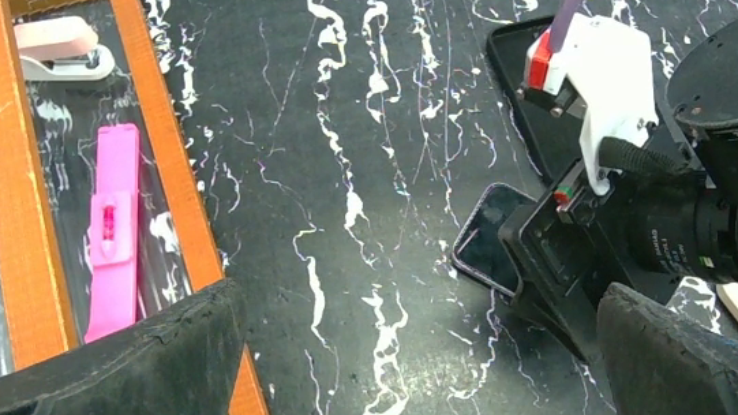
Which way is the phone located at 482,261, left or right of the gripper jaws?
Right
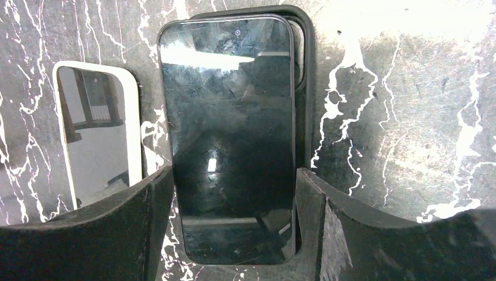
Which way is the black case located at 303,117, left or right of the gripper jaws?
Right
